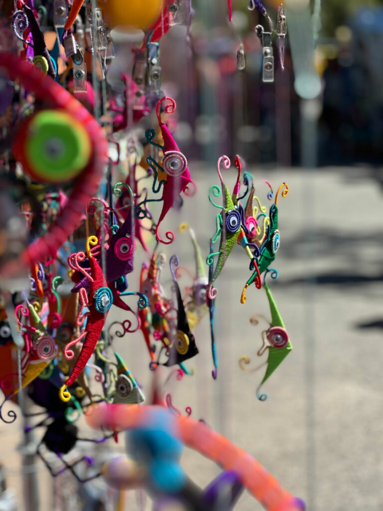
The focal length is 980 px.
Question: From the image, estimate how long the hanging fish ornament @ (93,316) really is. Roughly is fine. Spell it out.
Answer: Nine centimetres.

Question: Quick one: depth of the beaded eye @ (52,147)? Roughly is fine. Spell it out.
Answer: Forty centimetres.

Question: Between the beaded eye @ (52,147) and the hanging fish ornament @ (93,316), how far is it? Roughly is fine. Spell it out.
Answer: Fifteen centimetres.

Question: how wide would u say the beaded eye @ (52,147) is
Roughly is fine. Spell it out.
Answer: Three centimetres.

